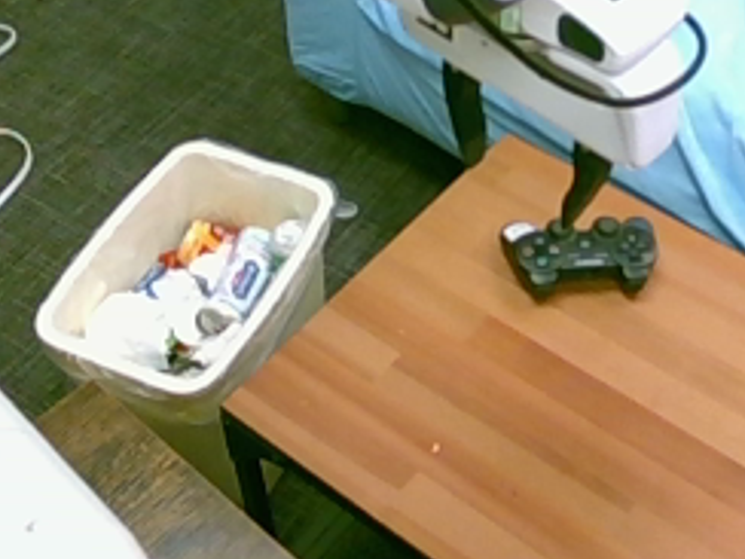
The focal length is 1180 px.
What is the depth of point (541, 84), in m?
0.721
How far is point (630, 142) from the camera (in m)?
0.688
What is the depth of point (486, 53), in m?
0.744
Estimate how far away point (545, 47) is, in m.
0.705
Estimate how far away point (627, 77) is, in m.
0.656
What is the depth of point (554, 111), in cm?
72.7
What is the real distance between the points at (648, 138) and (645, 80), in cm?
4.1
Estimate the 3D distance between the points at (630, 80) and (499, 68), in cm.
11.1
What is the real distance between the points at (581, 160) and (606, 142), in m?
0.041
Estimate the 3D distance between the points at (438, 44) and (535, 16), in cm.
12.7
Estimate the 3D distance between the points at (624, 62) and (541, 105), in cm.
9.6
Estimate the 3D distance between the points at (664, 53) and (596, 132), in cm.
6.6
